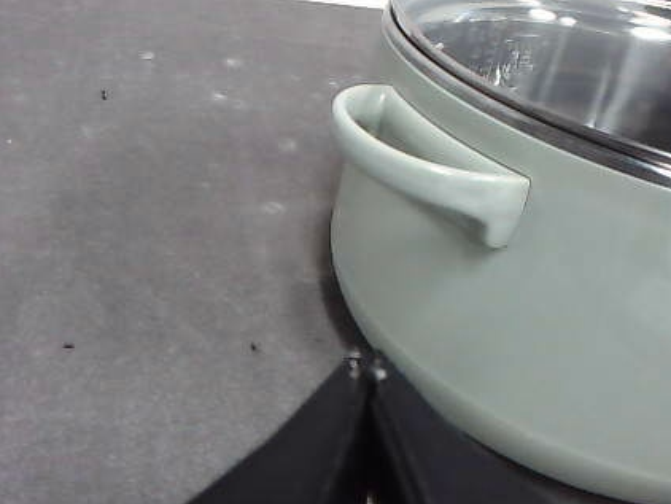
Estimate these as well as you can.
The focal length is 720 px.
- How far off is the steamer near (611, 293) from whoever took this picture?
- 207 mm
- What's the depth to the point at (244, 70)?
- 565 mm
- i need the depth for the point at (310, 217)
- 403 mm
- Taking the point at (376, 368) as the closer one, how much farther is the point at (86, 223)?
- 245 mm
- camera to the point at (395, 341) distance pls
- 272 mm
